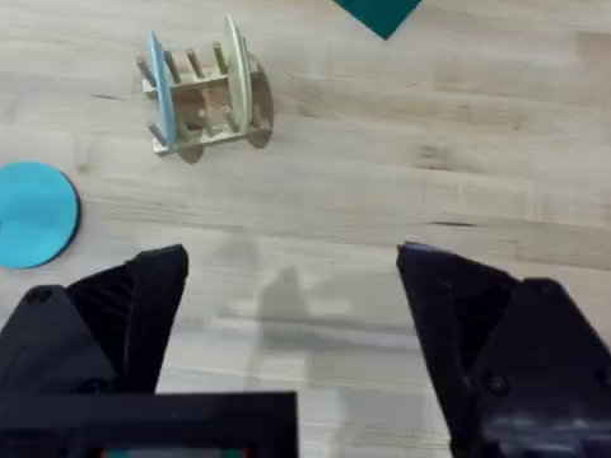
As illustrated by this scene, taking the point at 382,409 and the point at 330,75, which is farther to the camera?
the point at 330,75

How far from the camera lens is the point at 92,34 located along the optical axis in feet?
1.703

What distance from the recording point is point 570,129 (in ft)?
1.732

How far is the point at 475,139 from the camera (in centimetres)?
52.2

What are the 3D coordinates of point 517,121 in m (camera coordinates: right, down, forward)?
(0.236, -0.120, 0.526)

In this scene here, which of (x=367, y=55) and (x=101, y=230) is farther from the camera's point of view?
(x=367, y=55)

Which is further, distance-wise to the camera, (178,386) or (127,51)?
(127,51)

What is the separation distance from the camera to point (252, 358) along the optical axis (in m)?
0.479

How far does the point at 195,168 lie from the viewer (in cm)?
50.3

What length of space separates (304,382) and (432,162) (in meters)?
0.272

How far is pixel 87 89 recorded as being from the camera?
0.510 m

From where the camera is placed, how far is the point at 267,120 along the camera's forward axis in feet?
1.678

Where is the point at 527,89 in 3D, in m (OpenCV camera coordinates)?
(0.250, -0.158, 0.532)

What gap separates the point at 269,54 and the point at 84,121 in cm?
21.9

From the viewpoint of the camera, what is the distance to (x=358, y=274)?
1.629ft

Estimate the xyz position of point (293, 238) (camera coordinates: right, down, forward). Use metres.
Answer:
(-0.013, 0.010, 0.499)

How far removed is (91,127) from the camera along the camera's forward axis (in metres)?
0.504

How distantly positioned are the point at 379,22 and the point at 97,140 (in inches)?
13.58

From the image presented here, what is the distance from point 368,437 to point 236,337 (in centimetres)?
16.7

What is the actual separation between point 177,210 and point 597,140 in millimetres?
470

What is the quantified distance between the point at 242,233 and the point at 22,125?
273 mm
